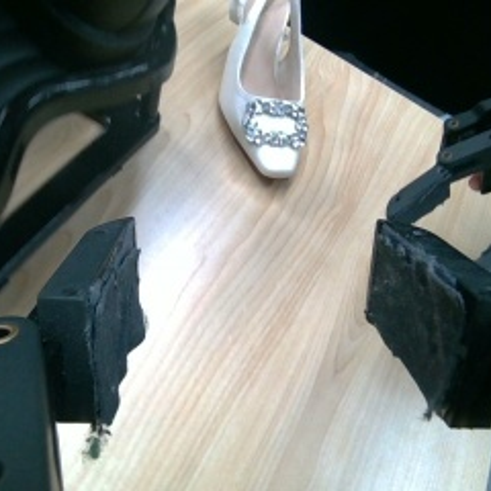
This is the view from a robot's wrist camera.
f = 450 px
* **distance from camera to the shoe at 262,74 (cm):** 43.6
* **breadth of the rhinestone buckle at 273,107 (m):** 0.056
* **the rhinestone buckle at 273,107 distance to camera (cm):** 38.5
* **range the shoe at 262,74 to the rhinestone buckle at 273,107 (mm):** 70
